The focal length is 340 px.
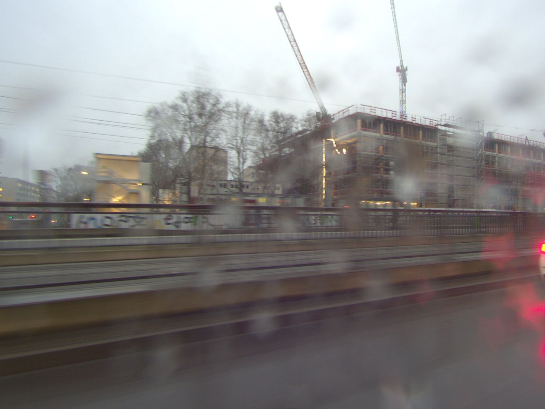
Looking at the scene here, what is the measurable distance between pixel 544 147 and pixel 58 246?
28628 millimetres

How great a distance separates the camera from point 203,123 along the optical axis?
11.6m

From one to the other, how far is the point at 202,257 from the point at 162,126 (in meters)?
44.3

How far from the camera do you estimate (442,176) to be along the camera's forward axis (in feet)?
231

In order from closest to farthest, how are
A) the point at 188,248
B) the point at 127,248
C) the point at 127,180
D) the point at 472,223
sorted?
the point at 472,223, the point at 127,248, the point at 188,248, the point at 127,180

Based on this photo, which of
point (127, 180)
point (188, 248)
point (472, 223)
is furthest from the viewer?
point (127, 180)

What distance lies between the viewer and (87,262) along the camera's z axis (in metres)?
8.94

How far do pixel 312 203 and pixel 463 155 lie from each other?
35842mm

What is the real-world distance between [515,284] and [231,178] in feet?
222

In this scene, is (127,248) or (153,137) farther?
(153,137)

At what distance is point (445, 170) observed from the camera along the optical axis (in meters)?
68.3

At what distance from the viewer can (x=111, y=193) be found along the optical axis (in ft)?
132

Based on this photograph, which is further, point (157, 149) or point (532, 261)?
point (157, 149)

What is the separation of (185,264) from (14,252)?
3.95 meters

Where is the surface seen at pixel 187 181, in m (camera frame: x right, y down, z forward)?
(-14.52, -3.74, 58.73)

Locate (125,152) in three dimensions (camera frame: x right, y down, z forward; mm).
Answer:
(-17156, -5890, 40736)

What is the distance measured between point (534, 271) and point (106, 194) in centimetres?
4490

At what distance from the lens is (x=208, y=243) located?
11280mm

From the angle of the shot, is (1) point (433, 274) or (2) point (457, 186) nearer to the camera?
(1) point (433, 274)

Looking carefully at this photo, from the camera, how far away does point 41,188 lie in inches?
862

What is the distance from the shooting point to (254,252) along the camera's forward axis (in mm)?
10950

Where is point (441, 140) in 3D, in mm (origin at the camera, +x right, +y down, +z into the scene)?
(36726, -13402, 70791)

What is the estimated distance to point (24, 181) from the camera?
36.2 m
